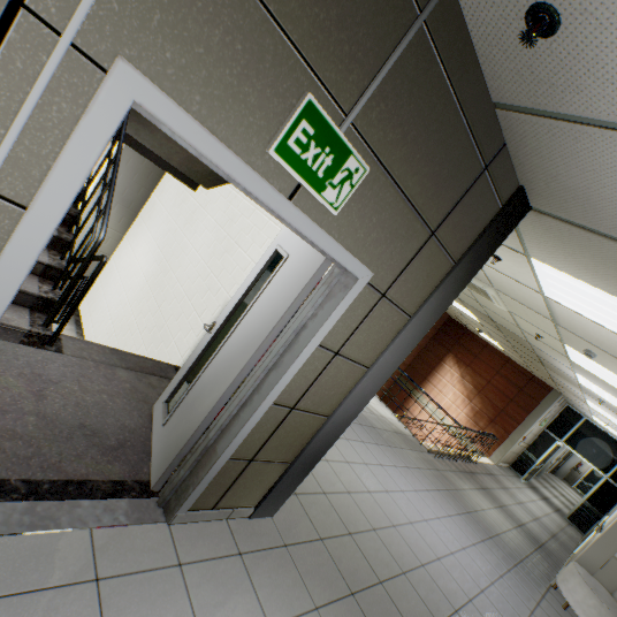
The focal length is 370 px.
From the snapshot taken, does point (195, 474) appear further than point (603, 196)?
Yes

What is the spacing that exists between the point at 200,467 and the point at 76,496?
728 millimetres

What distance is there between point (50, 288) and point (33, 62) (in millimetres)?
2830

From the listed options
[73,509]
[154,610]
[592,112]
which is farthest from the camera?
[73,509]

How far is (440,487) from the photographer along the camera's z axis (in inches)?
263

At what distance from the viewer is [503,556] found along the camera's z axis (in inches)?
227

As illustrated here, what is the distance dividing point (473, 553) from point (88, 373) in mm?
5622

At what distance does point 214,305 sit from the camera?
457cm

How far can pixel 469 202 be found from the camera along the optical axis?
7.77ft

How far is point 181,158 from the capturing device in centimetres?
517

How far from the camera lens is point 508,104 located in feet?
6.41

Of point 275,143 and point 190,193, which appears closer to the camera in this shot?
point 275,143

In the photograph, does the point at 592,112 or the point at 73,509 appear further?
the point at 73,509

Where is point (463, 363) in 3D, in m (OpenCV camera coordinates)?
(6.20, 2.21, 14.38)

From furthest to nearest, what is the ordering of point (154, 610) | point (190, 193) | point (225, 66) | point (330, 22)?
point (190, 193), point (154, 610), point (330, 22), point (225, 66)

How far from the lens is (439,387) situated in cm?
1463

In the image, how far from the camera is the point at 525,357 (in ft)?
33.5

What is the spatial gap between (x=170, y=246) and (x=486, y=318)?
287 inches

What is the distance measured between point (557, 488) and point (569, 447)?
765 cm

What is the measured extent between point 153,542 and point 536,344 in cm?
757

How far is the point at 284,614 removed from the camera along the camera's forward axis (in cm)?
244

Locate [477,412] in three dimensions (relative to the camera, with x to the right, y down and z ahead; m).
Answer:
(6.33, 3.93, 13.38)

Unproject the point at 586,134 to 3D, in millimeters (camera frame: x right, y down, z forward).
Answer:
(1328, -828, 1742)
